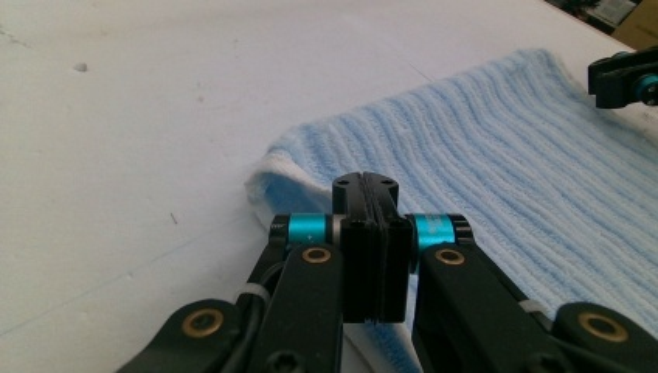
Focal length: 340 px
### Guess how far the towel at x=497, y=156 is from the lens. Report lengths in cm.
The depth is 19 centimeters.

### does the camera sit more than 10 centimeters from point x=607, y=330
No

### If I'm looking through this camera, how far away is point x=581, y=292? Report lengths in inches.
Approximately 5 inches.

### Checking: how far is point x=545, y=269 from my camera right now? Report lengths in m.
Around 0.14 meters.

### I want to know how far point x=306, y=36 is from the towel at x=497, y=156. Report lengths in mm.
About 146 millimeters apart.

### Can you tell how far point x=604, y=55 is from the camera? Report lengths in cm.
The camera is 36 centimeters from point x=604, y=55.

